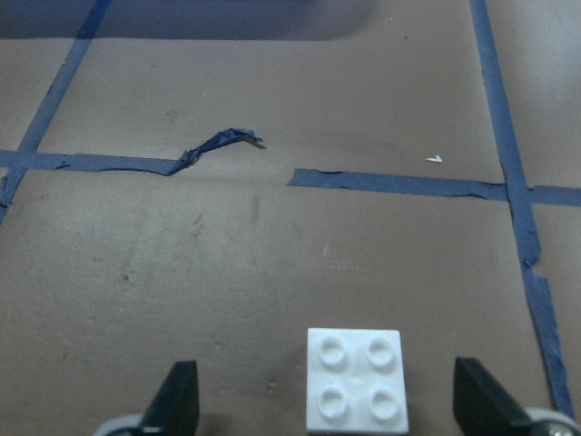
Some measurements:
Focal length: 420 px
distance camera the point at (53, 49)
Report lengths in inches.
Roughly 9.9in
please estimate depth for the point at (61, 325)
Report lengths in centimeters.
Roughly 16.8cm
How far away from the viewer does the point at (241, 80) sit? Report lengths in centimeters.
Roughly 23.5cm
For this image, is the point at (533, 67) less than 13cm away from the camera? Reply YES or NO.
NO
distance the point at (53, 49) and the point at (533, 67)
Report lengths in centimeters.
Roughly 28.1cm
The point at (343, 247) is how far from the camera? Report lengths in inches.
Roughly 7.2in
